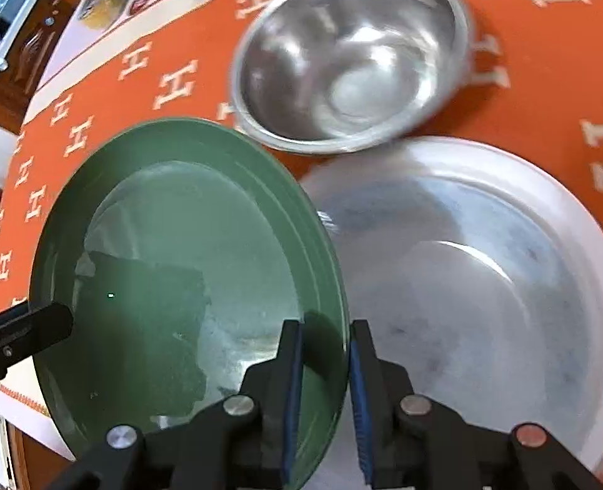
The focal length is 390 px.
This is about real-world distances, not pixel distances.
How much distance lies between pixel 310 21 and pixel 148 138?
0.157 metres

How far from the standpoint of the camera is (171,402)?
0.507ft

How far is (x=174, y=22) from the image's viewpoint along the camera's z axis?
0.381 m

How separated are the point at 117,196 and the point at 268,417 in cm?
14.6

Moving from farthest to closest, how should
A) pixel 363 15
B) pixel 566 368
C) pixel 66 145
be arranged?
pixel 66 145 > pixel 363 15 > pixel 566 368

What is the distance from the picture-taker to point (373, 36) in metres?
0.240

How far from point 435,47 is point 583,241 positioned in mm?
146

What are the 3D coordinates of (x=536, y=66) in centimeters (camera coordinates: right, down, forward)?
(14.8, -11.3, 19.0)

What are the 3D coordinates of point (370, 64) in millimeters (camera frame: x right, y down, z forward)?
(47, -126, 243)

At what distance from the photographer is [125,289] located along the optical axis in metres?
0.171

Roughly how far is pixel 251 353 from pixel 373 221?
0.332 feet

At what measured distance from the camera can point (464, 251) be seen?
18.4 cm

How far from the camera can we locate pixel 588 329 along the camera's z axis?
0.138 m

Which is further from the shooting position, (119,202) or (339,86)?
(339,86)

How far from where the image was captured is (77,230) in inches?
7.20

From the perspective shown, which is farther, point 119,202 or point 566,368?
point 119,202

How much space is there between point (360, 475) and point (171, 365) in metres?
0.114

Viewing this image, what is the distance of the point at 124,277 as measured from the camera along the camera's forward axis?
171 millimetres

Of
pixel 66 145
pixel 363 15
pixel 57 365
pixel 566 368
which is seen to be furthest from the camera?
pixel 66 145

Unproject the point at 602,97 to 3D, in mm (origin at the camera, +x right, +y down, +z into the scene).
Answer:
(182, -89, 166)

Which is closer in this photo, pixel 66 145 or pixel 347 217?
pixel 347 217

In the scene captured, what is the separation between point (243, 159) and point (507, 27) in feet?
0.687

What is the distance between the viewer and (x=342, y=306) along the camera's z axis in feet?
0.376
